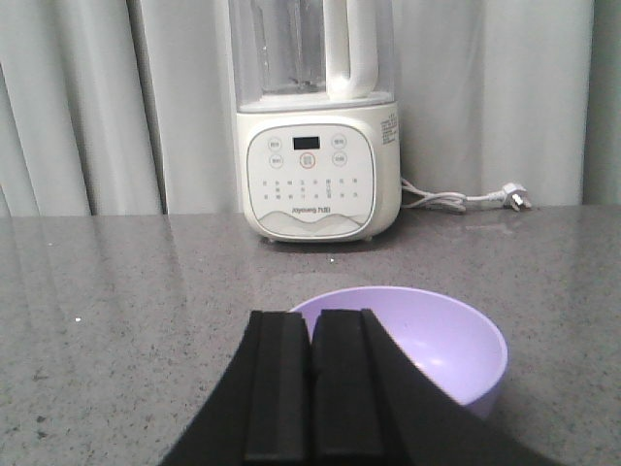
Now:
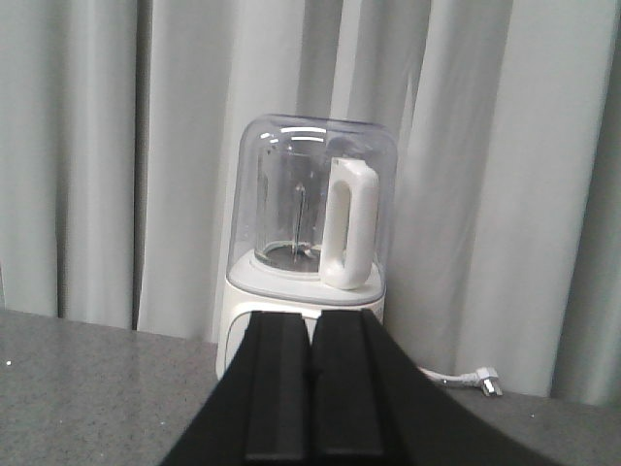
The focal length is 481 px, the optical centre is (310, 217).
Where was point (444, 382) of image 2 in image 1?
[472, 203]
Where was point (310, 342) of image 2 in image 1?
on the gripper
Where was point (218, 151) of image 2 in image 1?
[212, 16]
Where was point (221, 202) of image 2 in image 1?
[224, 69]
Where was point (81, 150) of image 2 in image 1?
[81, 44]
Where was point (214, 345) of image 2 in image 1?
[242, 212]
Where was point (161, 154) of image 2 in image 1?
[156, 25]
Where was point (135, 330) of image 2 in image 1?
[166, 214]
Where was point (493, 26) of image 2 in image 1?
out of view
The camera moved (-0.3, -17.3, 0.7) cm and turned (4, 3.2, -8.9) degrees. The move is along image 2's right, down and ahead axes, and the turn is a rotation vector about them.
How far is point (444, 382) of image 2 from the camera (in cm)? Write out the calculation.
Same point in image 1: (472, 203)
Lens distortion: small
Without the rotation = (472, 203) rotated by (-4, -3.2, 8.9) degrees = (441, 259)
Disparity in y = 259 - 382 = -123 px
Pixels from centre = 259 - 217 = 42 px
Depth = (focal length * move down - pixels from centre * move ahead) / disparity = (481 * (-17.3) - 42 * 0.7) / (-123) = (-8321.3 - 29.4) / (-123) = -8350.7 / (-123) = 67.9 cm
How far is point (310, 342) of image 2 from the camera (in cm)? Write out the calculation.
Same point in image 1: it moves with the camera, so can't triangulate
Depth: about 9.7 cm
